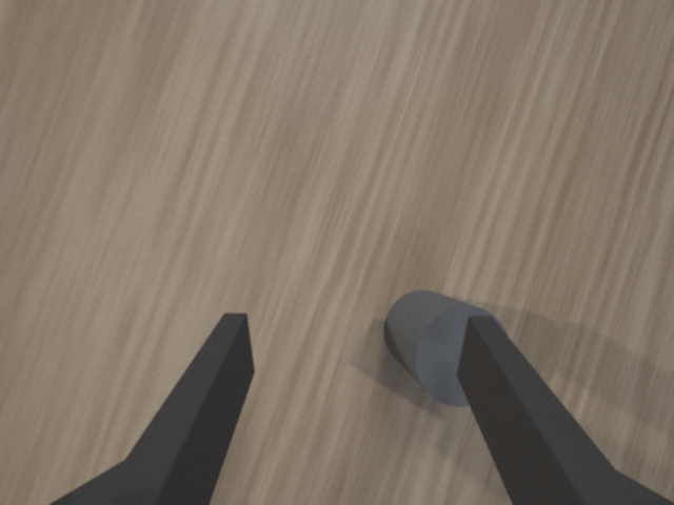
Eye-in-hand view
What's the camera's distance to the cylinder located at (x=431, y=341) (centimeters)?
10.6 cm
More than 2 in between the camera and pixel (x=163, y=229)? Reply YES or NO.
YES
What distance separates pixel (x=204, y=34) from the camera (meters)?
0.122 m
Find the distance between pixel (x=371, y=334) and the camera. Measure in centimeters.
13.8 cm
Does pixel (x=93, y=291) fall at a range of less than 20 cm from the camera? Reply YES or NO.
YES
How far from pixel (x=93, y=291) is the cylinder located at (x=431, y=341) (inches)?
4.9 in
